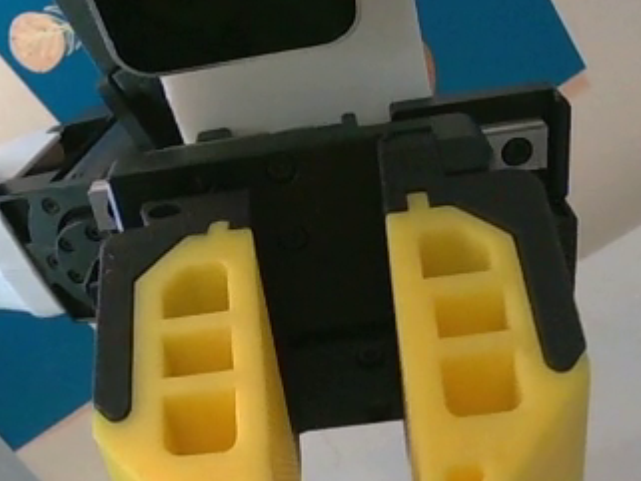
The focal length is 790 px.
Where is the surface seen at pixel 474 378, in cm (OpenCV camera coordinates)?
(2.2, 2.0, 11.1)

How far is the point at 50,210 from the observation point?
264 mm

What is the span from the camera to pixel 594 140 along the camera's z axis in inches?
29.78

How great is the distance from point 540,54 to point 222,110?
610 millimetres

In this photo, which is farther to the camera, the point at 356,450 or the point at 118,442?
the point at 356,450

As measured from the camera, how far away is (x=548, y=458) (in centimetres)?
10.1

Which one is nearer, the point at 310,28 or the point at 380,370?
the point at 310,28

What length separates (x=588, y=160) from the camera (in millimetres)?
763

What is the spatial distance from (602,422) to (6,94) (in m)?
0.570

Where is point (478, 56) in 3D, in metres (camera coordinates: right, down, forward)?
(0.139, -0.160, 0.720)

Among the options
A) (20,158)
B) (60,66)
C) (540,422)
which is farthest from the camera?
(60,66)

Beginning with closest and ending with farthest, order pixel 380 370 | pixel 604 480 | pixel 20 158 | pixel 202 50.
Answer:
pixel 202 50
pixel 380 370
pixel 20 158
pixel 604 480

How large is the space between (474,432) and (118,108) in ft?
0.538

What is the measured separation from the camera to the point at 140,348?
118 millimetres

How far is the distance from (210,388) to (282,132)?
60 millimetres

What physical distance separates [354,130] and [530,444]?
7.2 cm

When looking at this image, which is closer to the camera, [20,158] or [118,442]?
[118,442]

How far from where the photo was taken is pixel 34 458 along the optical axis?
0.866 m

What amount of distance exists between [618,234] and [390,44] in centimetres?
69.7

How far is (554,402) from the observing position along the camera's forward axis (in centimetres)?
10.4

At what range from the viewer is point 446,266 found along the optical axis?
0.423 ft

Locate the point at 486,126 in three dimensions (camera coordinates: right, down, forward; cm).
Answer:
(3.3, -2.2, 16.1)

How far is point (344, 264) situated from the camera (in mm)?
156
